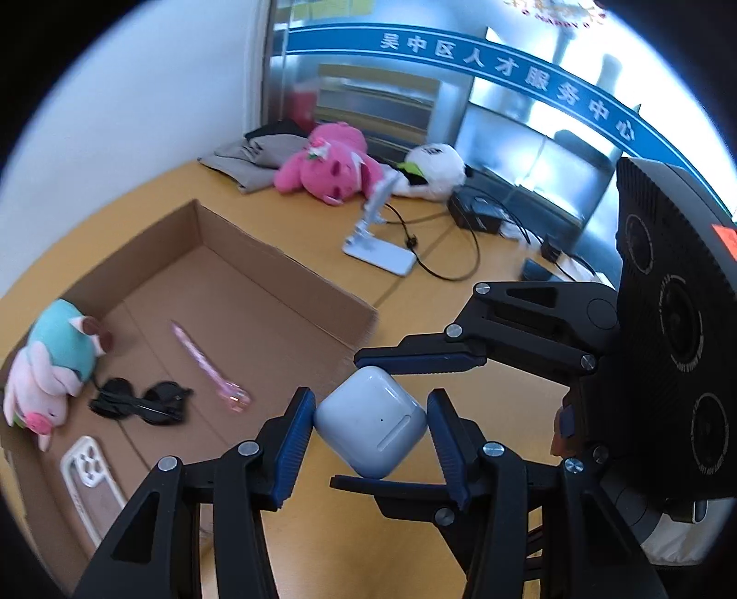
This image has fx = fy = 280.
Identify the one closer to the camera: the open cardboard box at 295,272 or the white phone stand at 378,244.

Going with the open cardboard box.

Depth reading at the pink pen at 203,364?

Roughly 0.265 m from the viewpoint.

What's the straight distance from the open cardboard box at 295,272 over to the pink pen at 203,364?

Just about 0.144 m.

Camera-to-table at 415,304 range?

Roughly 0.390 m.

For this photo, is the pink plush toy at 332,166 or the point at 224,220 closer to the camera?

Closer: the point at 224,220

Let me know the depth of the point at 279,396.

Maybe 0.270 m.

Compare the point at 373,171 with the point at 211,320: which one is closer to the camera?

The point at 211,320 is closest.

